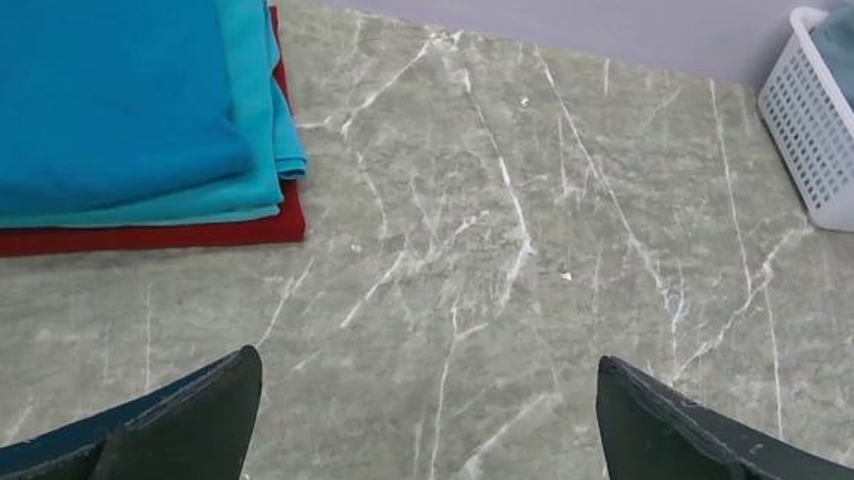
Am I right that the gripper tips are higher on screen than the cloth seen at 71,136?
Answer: no
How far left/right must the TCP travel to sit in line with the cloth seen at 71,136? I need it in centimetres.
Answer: left 20.5
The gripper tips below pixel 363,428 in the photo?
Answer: no
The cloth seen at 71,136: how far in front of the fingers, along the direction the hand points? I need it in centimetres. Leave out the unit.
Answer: 18.7
